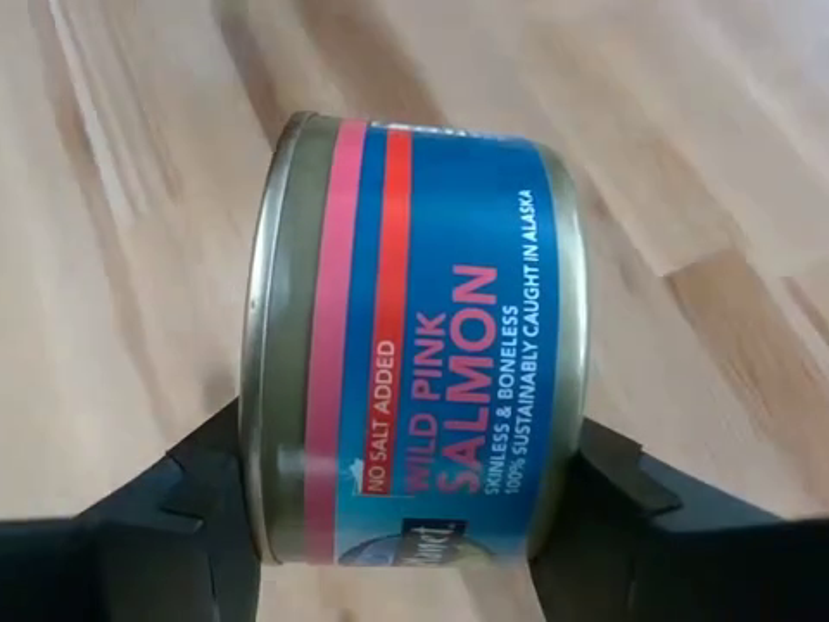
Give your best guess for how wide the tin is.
Around 4.4 centimetres
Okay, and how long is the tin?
Around 6.5 centimetres
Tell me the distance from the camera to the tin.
Around 6.9 centimetres
